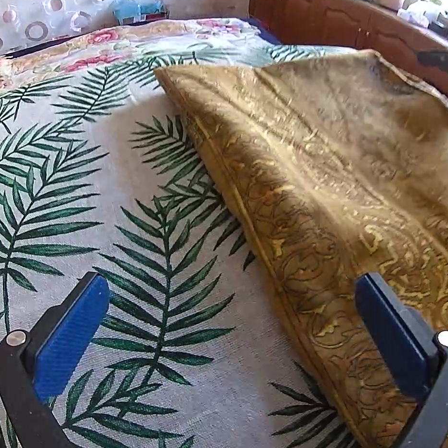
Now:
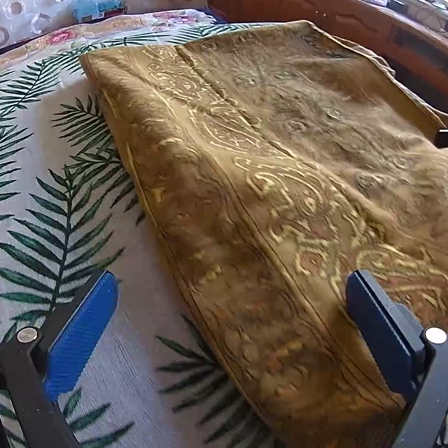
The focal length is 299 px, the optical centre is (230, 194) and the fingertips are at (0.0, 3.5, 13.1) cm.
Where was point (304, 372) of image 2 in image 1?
[407, 408]
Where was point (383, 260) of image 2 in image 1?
out of view
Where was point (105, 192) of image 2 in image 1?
[206, 232]
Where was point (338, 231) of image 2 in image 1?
[429, 284]
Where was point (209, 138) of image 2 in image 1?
[313, 182]
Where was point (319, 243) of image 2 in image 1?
[416, 295]
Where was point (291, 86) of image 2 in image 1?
[370, 124]
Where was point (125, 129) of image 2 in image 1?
[229, 167]
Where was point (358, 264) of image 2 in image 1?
[443, 314]
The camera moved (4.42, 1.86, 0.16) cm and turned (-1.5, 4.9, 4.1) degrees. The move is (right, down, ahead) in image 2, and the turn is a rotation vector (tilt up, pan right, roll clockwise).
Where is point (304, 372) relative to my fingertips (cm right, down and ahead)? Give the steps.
Match in image 1: (407, 408)
Lens distortion: too large to triangulate
Depth by eye ~ 9.0 cm
Right of the camera ~ 2.7 cm
Down from the camera ~ 6.3 cm
From the fingertips = (right, down, depth) - fingertips = (2.7, 6.3, 9.0) - (0.0, 3.5, 13.1) = (2.7, 2.8, -4.1) cm
Is that point where the fingertips would close? maybe
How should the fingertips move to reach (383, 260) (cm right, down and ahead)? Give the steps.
Match in image 1: out of view, so can't triangulate
Depth by eye ~ 11.8 cm
Right of the camera ~ 6.8 cm
Down from the camera ~ 3.0 cm
From the fingertips = (right, down, depth) - fingertips = (6.8, 3.0, 11.8) - (0.0, 3.5, 13.1) = (6.8, -0.5, -1.3) cm
Is that point where the fingertips would close? no
